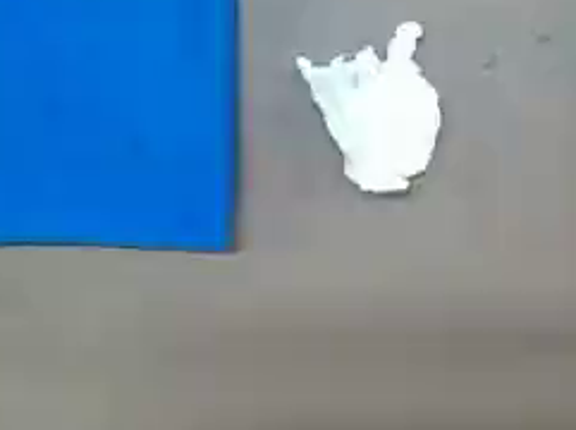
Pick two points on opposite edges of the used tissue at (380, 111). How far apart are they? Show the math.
Actual size ≈ 8.8 cm
Endpoints: (360, 51), (406, 189)
Size in the image = √((406 - 360)² + (189 - 51)²) = 145 px
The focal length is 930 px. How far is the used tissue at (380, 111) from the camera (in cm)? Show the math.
Depth = focal length · actual size / size in the image = 930 · 8.8 / 145 = 56.4 cm
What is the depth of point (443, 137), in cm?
57.6
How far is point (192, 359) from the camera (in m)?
0.598
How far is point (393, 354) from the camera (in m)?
0.597
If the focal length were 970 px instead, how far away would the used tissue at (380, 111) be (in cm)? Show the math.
Depth = focal length · actual size / size in the image = 970 · 8.8 / 145 = 58.9 cm
